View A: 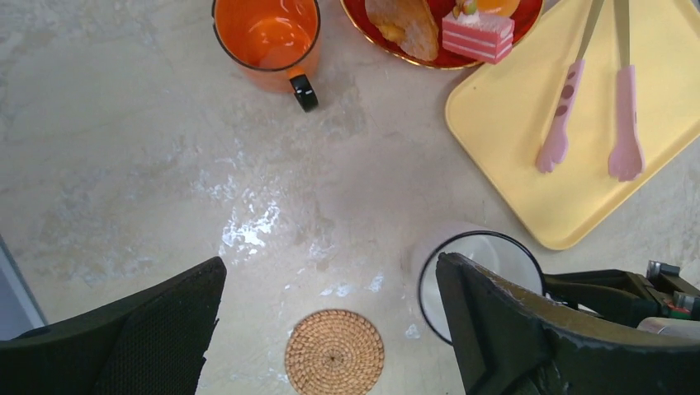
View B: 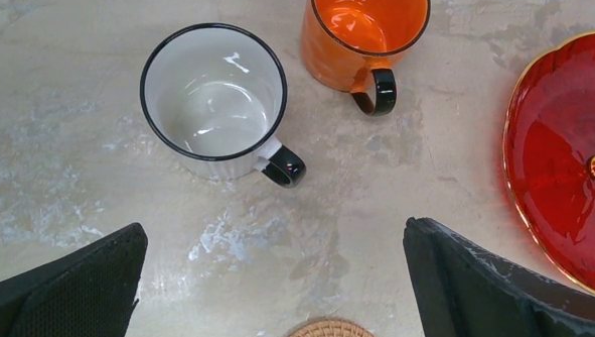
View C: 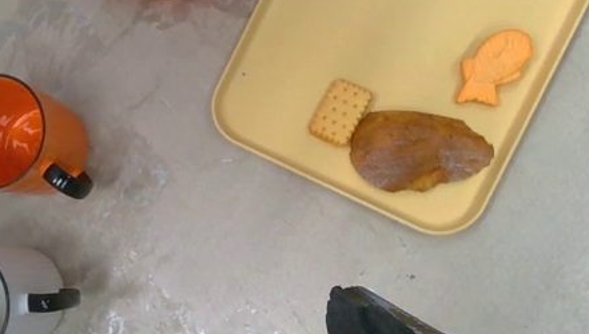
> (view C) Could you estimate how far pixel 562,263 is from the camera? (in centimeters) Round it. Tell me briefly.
About 44 cm from the camera.
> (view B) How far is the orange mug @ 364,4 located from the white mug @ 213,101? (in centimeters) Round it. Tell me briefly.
Approximately 15 cm.
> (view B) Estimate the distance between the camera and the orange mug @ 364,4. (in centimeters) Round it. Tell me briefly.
37 cm or so.
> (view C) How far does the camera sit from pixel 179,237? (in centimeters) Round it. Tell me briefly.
Approximately 46 cm.
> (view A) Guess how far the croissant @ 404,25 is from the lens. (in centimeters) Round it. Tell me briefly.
Close to 36 cm.
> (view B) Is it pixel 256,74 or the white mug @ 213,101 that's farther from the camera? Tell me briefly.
That's the white mug @ 213,101.
